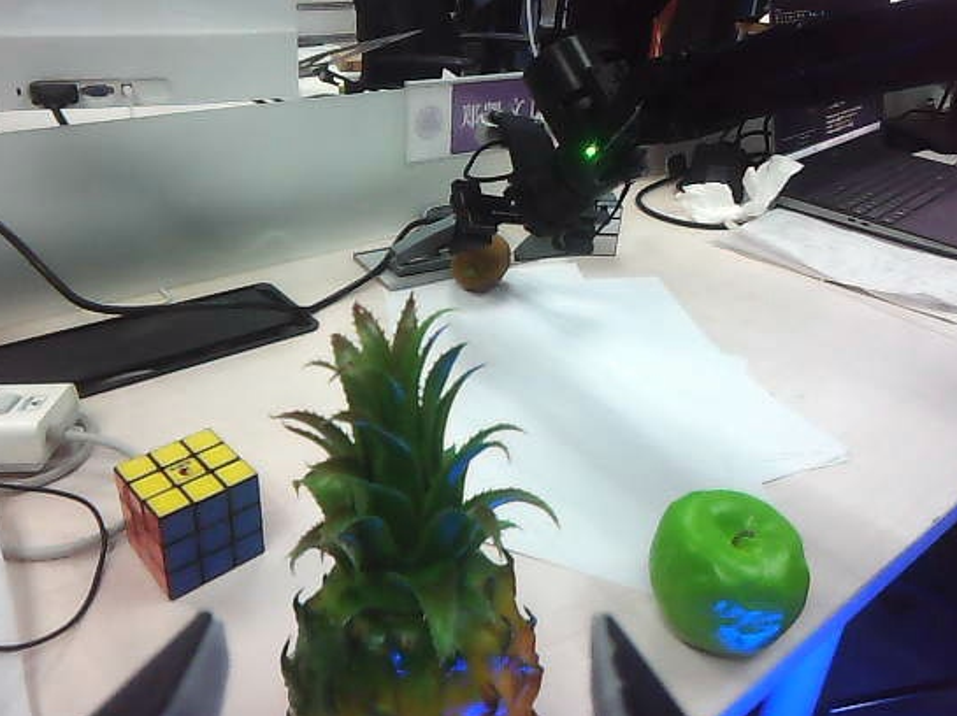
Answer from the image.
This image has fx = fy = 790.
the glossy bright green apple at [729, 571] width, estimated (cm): 8.1
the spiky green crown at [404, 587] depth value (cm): 26.4
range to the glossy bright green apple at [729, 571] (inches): 15.5
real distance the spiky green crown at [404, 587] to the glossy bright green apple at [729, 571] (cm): 20.0
